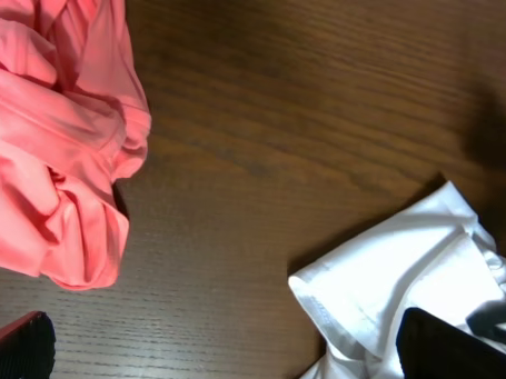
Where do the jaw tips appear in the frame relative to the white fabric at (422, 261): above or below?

Below

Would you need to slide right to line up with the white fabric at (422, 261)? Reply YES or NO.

YES

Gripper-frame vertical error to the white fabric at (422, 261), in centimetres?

Down: 9 centimetres

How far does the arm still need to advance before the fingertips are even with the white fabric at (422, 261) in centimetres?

About 16 centimetres

